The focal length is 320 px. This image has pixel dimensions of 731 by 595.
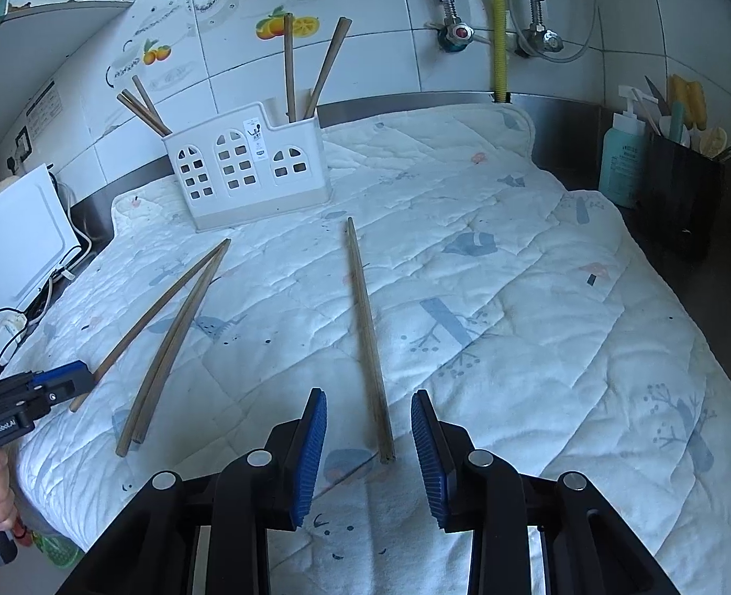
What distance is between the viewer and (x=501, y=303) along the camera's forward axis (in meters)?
0.189

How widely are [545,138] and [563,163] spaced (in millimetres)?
53

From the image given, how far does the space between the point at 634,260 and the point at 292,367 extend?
11.15 inches

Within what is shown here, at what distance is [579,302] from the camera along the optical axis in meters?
0.176

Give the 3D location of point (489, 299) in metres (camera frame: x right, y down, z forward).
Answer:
(0.078, 0.000, 0.194)

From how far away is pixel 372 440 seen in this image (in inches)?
5.22

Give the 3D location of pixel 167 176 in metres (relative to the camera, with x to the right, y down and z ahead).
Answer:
(-0.358, -0.225, 0.477)

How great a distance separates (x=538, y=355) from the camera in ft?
0.495

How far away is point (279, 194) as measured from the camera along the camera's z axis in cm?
36.1

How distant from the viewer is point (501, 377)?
14.5cm

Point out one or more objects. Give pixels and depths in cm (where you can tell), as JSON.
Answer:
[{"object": "white quilted cloth", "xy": [524, 287], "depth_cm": 19.6}, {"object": "yellow hose", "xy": [498, 30]}, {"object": "dark steel counter", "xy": [708, 287]}, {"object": "white appliance", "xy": [17, 239]}, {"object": "teal pump bottle", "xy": [624, 161]}, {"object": "glossy white tiled wall", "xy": [378, 56], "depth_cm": 38.5}]

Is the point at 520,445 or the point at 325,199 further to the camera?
the point at 325,199

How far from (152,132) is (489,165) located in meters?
0.594

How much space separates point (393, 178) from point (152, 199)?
45.0 cm

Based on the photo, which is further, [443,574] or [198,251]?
[198,251]

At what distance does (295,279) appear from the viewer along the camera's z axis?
248 mm

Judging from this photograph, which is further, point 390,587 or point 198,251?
point 198,251

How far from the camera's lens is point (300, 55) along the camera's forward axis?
1.269 feet
